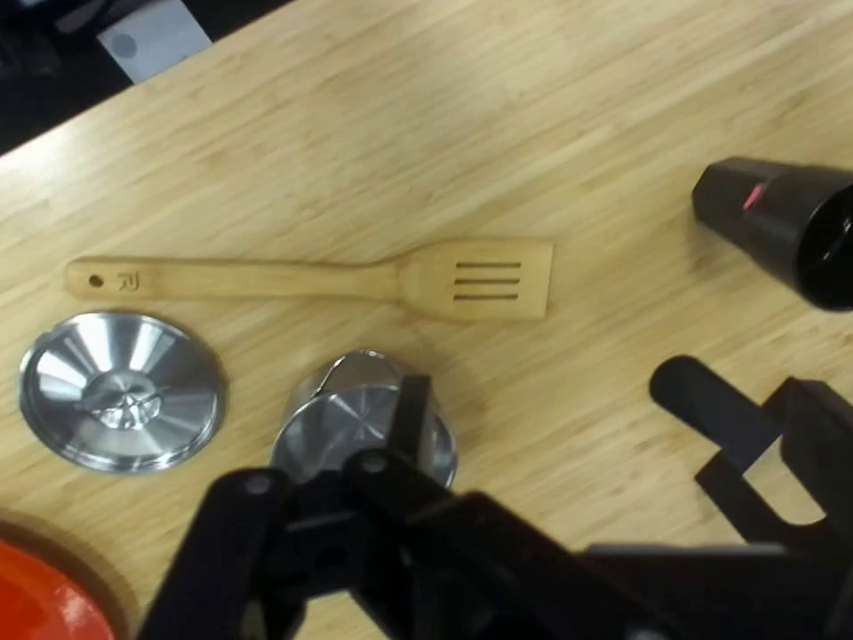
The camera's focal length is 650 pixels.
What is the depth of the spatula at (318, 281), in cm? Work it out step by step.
True span ≈ 29.7 cm
Edge pixels: (65, 286), (550, 278)
Span in the image = √((550 - 65)² + (286 - 278)²) = 485 px
Depth = focal length · true span / span in the image = 650 · 29.7 / 485 = 39.8 cm
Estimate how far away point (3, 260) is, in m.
0.372
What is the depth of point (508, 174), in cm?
41.8
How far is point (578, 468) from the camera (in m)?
0.535
